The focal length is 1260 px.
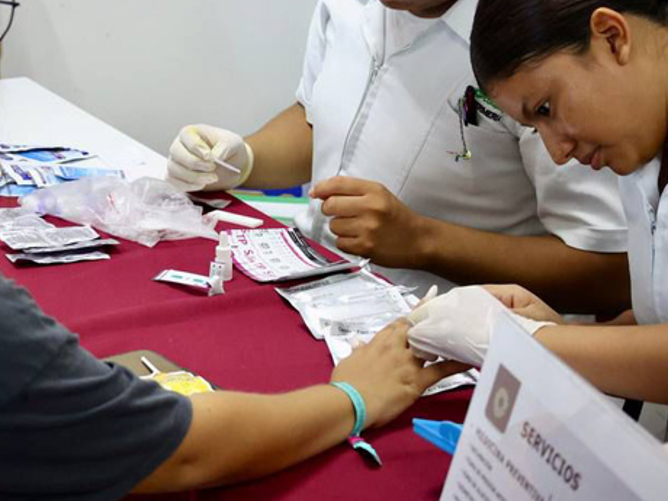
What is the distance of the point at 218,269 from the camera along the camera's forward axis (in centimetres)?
171

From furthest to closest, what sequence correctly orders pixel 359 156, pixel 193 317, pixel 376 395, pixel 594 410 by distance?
1. pixel 359 156
2. pixel 193 317
3. pixel 376 395
4. pixel 594 410

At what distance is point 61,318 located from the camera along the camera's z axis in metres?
1.63

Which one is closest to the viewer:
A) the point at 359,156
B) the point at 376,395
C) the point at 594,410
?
the point at 594,410

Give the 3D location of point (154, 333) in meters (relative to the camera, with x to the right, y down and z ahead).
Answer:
(-0.23, 0.11, 1.59)

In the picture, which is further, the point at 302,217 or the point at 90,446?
the point at 302,217

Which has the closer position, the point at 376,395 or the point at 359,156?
the point at 376,395

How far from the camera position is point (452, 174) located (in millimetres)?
1918

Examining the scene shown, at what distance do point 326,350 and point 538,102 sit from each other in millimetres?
397

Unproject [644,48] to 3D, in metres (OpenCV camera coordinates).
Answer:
(0.33, -0.22, 1.39)

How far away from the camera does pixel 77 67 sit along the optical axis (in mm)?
3561

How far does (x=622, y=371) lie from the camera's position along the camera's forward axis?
1.35 metres

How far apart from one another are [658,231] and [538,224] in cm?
47

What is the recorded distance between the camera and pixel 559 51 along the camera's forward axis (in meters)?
1.37

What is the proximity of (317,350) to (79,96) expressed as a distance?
2239mm

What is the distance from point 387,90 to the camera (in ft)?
6.39

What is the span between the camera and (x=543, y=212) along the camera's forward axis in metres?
1.87

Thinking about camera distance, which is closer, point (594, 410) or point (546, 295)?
point (594, 410)

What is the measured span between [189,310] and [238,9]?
7.32 feet

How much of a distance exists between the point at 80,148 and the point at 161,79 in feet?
4.54

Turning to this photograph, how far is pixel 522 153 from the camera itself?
72.9 inches

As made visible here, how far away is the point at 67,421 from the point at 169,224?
3.08ft

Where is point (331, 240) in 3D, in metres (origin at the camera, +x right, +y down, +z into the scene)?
(0.00, -0.02, 2.06)
